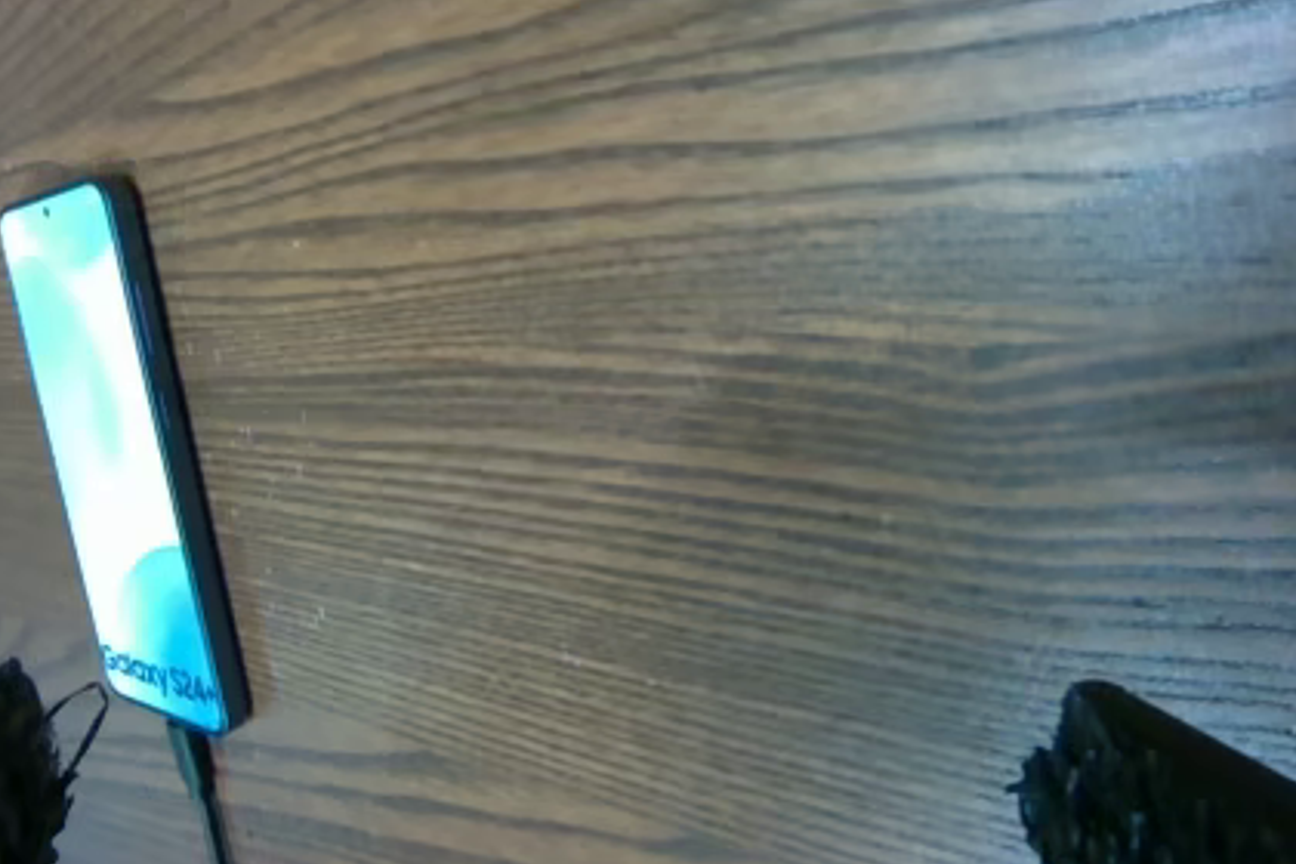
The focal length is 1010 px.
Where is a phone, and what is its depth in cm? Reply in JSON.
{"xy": [75, 232], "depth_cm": 27.0}
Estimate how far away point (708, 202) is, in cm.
15.6
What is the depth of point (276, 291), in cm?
23.2
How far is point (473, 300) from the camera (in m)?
0.193
